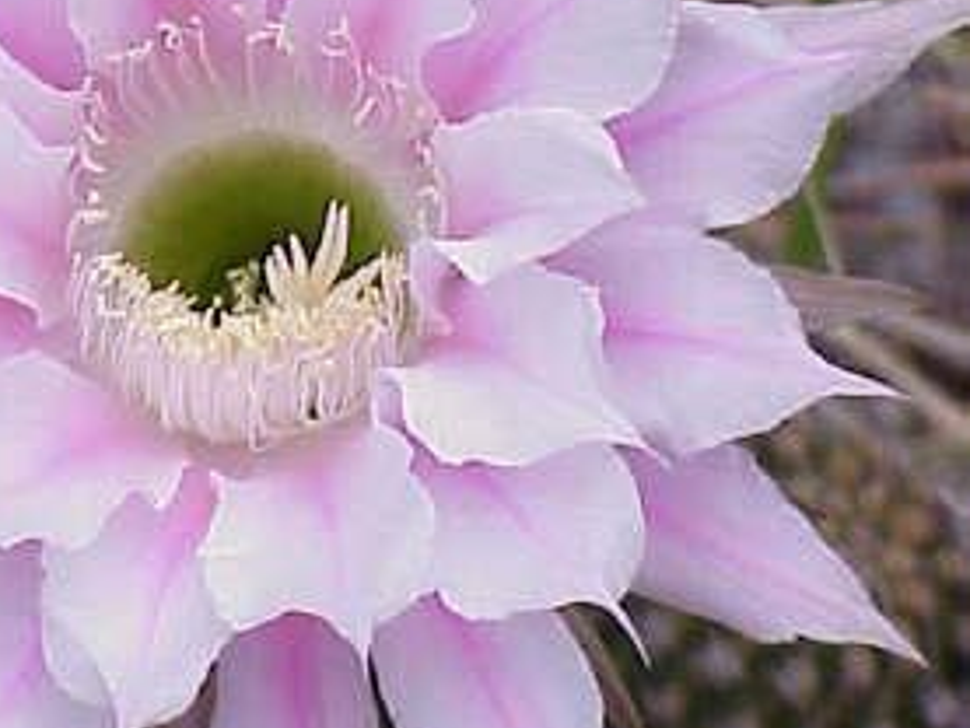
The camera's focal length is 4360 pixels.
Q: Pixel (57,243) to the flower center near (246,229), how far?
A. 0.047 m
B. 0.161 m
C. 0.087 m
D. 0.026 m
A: D
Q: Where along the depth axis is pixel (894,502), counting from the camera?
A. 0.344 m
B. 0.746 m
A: A
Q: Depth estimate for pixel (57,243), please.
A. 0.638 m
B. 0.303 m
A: B
